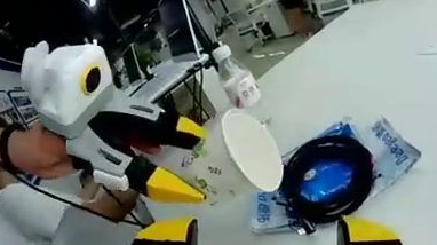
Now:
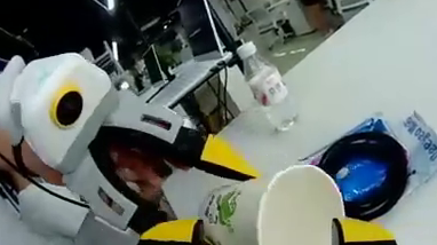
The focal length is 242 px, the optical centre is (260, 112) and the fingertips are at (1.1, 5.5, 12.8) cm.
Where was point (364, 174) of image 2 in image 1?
[331, 176]
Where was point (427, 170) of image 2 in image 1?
[392, 173]
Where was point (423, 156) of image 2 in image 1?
[389, 160]
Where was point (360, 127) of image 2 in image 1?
[329, 131]
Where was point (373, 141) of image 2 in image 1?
[340, 144]
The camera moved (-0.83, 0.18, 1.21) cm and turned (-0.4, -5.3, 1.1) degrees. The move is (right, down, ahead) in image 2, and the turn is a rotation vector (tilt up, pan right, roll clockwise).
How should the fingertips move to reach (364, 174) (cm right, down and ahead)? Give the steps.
In image 1: (331, 176)
Lens distortion: too large to triangulate
Depth ≈ 25.5 cm
Right of the camera ≈ 12.0 cm
Down from the camera ≈ 7.2 cm
From the fingertips = (right, down, depth) − fingertips = (12.0, 7.2, 25.5) − (1.1, 5.5, 12.8) = (10.9, 1.7, 12.7) cm
Between the fingers? no
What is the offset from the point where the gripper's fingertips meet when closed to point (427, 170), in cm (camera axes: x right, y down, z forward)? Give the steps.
In image 1: (392, 173)
Lens distortion: too large to triangulate
Depth ≈ 21.1 cm
Right of the camera ≈ 18.0 cm
Down from the camera ≈ 6.3 cm
From the fingertips = (right, down, depth) − fingertips = (18.0, 6.3, 21.1) − (1.1, 5.5, 12.8) = (16.9, 0.8, 8.3) cm
Between the fingers? no
